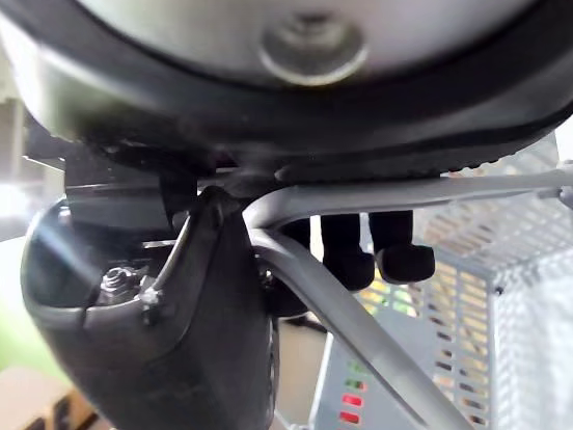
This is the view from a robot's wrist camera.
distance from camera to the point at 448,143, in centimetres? It's 6.3 centimetres away.
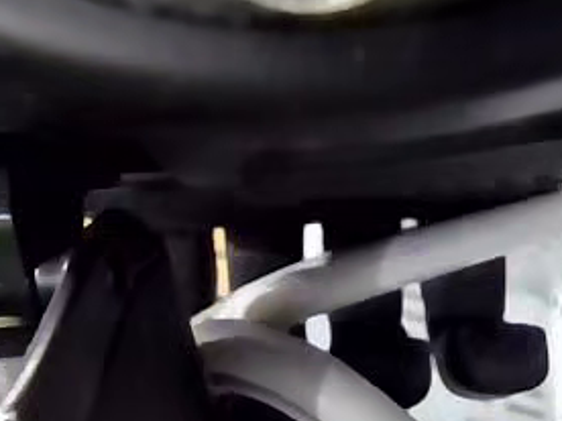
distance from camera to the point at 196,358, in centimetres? It's 8.1 centimetres away.
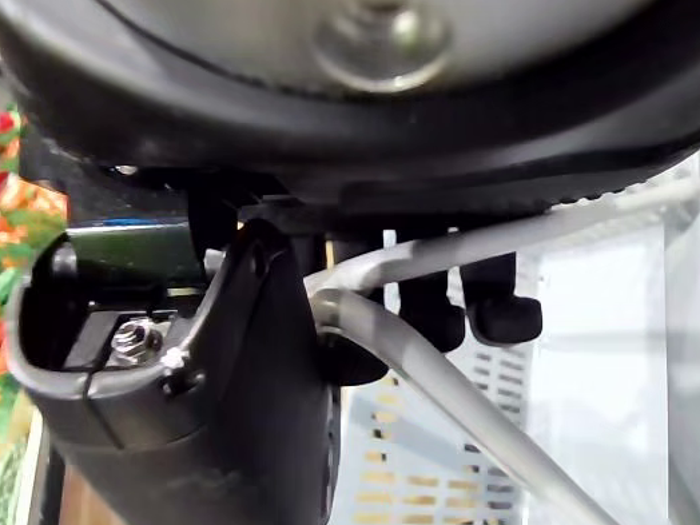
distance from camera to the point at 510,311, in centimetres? It's 12.3 centimetres away.
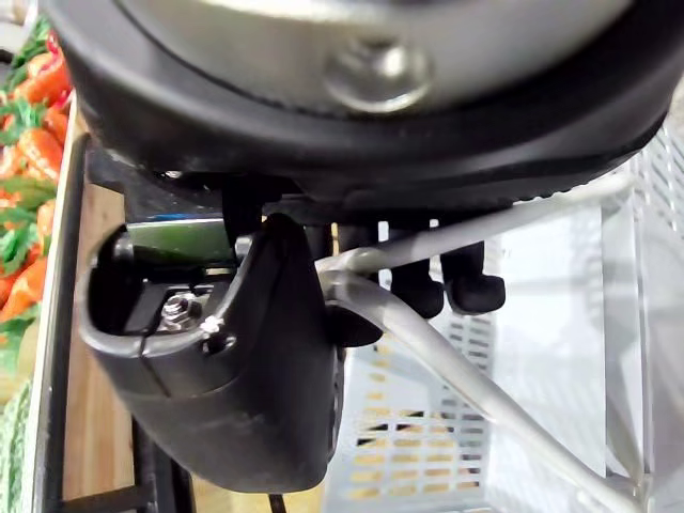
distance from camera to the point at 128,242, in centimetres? It's 6.5 centimetres away.
